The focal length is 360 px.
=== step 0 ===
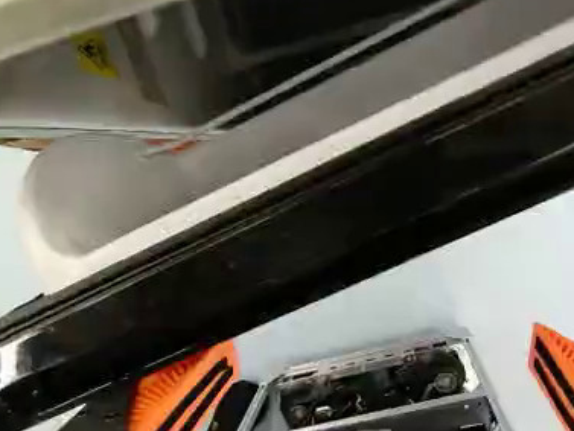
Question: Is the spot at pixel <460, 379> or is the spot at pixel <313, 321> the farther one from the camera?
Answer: The spot at pixel <313, 321>.

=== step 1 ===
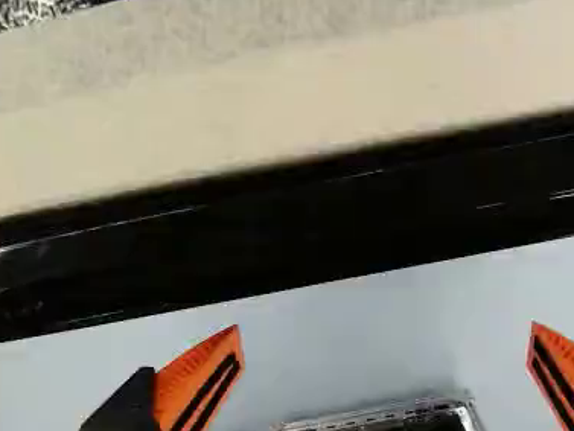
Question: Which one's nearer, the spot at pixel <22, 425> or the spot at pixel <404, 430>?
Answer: The spot at pixel <404, 430>.

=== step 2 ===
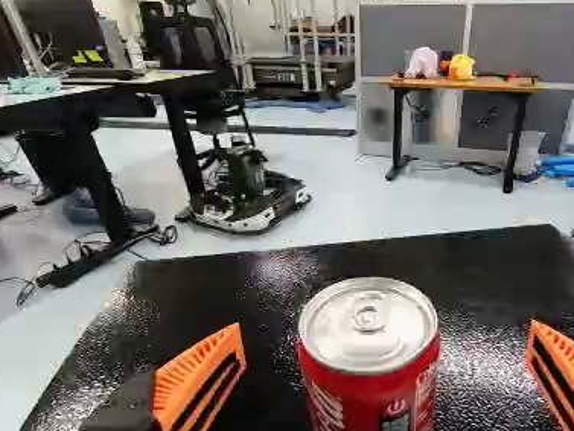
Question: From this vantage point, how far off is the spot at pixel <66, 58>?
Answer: 2.077 m.

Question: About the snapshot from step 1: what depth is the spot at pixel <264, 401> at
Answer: 0.986 m.

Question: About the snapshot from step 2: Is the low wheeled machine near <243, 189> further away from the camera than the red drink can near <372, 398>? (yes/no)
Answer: Yes.

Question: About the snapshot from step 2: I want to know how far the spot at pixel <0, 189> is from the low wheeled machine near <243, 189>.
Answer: 2.090 m.

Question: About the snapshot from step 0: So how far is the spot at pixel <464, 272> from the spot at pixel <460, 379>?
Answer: 0.264 m.

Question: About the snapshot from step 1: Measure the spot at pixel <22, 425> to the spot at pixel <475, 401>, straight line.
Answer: 1.270 m.

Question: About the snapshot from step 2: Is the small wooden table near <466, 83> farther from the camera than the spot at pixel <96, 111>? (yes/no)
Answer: Yes.

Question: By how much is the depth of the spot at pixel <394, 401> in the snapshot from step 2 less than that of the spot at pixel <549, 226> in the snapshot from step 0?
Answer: 0.638 m.

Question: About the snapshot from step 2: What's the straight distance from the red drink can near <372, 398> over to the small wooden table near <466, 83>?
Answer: 2.521 m.

